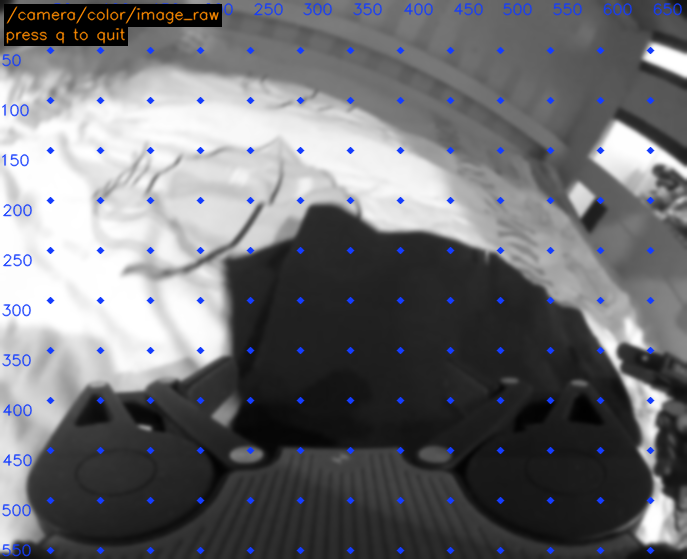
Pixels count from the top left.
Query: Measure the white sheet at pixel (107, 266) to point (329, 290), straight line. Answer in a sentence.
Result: The straight-line distance between the white sheet at pixel (107, 266) and point (329, 290) is 15.9 cm.
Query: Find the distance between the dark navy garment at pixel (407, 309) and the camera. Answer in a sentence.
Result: The dark navy garment at pixel (407, 309) sits 24.8 cm from the camera.
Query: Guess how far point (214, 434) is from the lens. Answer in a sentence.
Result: The camera sees point (214, 434) at a depth of 6.7 cm.
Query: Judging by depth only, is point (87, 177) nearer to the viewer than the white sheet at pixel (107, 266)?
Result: no
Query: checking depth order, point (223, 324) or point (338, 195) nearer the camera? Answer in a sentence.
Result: Point (223, 324) and point (338, 195) differ in depth, and the closer of them is point (223, 324).
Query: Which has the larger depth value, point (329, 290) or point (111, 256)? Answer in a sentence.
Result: When point (329, 290) and point (111, 256) are compared by camera distance, the farther is point (329, 290).
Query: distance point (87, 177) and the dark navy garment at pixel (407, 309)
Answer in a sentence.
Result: Between point (87, 177) and the dark navy garment at pixel (407, 309), the distance is 31.3 cm.
